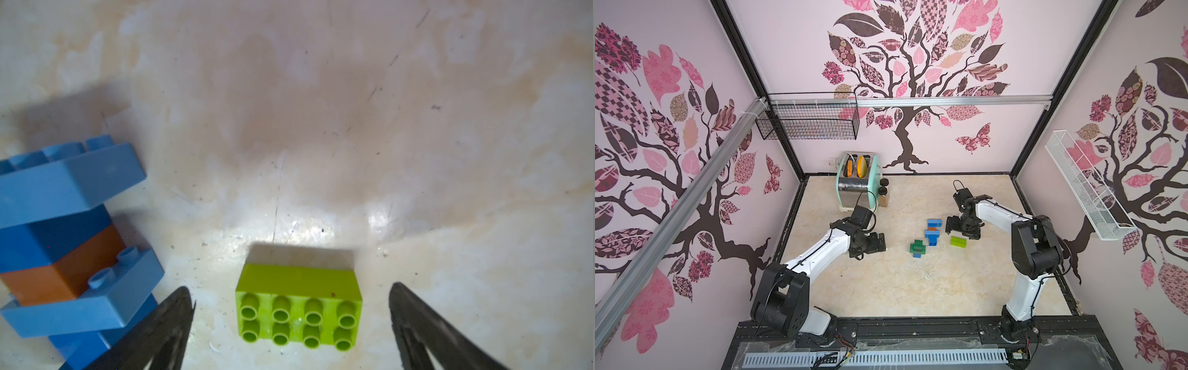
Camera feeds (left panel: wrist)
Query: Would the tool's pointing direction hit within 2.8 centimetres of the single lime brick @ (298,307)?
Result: Yep.
